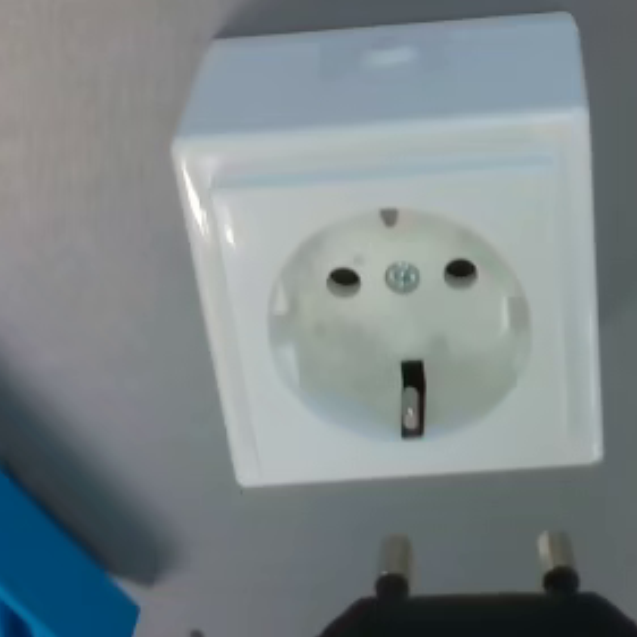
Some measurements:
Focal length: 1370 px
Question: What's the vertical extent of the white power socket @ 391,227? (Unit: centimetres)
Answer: It stands 5 centimeters high.

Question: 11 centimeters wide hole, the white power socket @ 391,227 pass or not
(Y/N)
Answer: Y

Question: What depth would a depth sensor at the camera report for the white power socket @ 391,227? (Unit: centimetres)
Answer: 21 centimeters or so.

